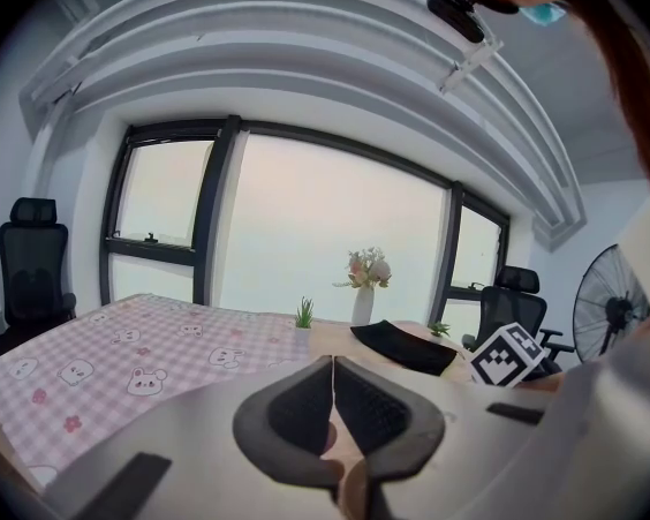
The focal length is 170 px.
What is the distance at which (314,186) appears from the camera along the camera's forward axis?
1.068 m

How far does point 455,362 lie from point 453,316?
1.133 m

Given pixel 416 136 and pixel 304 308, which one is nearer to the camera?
pixel 304 308

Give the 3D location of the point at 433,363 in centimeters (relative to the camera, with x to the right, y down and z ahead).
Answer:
(31.4, 29.8, 40.0)

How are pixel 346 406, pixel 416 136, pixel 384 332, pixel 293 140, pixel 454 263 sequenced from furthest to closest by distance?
pixel 454 263, pixel 293 140, pixel 416 136, pixel 384 332, pixel 346 406

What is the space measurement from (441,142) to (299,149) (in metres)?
0.888

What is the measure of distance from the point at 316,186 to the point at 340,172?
19.2 centimetres

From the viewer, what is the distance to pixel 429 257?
4.064 ft

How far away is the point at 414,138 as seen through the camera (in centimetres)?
84.4

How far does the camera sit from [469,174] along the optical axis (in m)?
0.975

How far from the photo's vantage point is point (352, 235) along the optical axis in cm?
112.7

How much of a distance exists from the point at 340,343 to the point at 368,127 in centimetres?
111.1

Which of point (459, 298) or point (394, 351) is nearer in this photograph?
point (394, 351)

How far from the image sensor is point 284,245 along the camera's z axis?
1.063m

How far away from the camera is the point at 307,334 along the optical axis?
513mm

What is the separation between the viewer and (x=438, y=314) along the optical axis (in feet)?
3.885

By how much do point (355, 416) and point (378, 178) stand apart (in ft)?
4.261

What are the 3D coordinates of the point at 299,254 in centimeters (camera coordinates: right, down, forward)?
(-16.2, -3.7, 108.2)

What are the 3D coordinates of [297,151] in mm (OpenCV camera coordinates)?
(-179, -705, 1034)

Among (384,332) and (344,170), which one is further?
(344,170)

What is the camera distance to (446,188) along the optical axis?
119.4 cm

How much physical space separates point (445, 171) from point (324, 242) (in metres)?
1.049

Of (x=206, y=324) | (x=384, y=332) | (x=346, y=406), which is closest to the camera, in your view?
(x=346, y=406)
